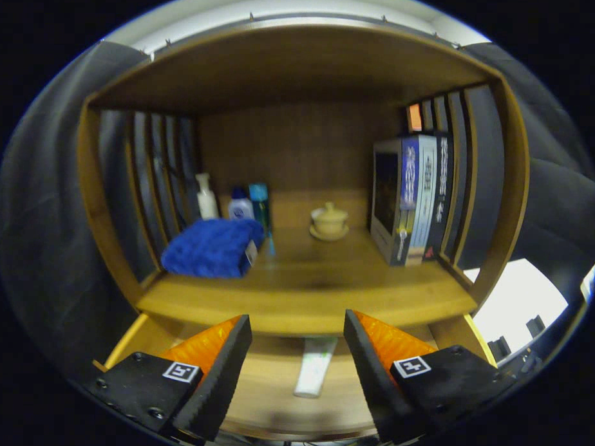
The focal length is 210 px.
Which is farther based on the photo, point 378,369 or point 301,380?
point 301,380

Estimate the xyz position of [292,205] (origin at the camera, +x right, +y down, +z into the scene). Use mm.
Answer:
(-13, -52, 546)

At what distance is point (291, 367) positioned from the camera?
0.829 ft

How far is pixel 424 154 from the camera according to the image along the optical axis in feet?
0.895

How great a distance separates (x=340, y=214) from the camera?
45.7 centimetres

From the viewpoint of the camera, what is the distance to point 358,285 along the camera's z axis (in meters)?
0.315

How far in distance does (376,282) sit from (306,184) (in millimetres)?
321

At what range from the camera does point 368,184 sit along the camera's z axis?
1.675 ft

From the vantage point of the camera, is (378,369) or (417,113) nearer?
(378,369)

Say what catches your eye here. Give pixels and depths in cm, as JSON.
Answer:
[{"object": "towel", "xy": [210, 247], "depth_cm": 35.7}, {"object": "cabinet", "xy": [297, 295], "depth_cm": 30.3}, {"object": "books", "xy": [413, 198], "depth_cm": 30.1}]

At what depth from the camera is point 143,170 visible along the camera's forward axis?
0.306m

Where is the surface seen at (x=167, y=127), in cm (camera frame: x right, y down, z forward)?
(-28.6, -24.8, 35.4)

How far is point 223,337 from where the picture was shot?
4.14 inches

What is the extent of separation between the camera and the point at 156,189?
0.342 m

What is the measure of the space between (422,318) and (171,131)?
616 mm

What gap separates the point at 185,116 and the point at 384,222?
1.811 ft

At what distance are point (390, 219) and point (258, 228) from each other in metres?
0.271

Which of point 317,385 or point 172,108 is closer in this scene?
point 317,385
